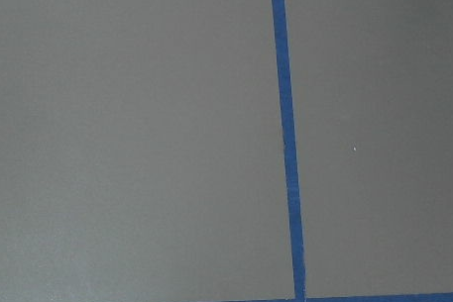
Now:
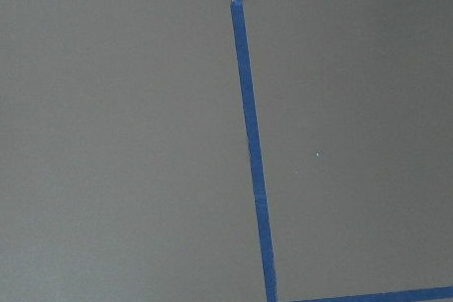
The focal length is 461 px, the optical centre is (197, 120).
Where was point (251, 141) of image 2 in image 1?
[286, 132]
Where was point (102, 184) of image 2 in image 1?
[132, 169]
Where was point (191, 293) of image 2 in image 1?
[218, 284]
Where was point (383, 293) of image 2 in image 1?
[415, 294]
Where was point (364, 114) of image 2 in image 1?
[405, 109]
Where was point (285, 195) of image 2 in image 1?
[319, 189]
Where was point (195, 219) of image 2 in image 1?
[225, 209]
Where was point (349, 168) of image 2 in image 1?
[386, 164]
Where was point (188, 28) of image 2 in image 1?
[227, 13]
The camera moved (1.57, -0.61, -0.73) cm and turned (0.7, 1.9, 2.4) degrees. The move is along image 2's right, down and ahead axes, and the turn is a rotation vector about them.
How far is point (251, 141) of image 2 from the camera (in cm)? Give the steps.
Same point in image 1: (286, 132)
Lens distortion: small
Without the rotation = (286, 132) rotated by (-0.7, -1.9, -2.4) degrees = (271, 134)
Disparity in x = 271 - 251 = 20 px
Pixels from centre = 271 - 197 = 74 px
Depth = (focal length * move right - pixels from centre * move ahead) / disparity = (461 * 1.57 - 74 * (-0.73)) / 20 = (723.77 - (-54.02)) / 20 = 777.79 / 20 = 38.9 cm
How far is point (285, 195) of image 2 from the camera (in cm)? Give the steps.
Same point in image 1: (319, 189)
Lens distortion: small
Without the rotation = (319, 189) rotated by (-0.7, -1.9, -2.4) degrees = (306, 189)
Disparity in x = 306 - 285 = 21 px
Pixels from centre = 306 - 197 = 109 px
Depth = (focal length * move right - pixels from centre * move ahead) / disparity = (461 * 1.57 - 109 * (-0.73)) / 21 = (723.77 - (-79.57)) / 21 = 803.34 / 21 = 38.3 cm
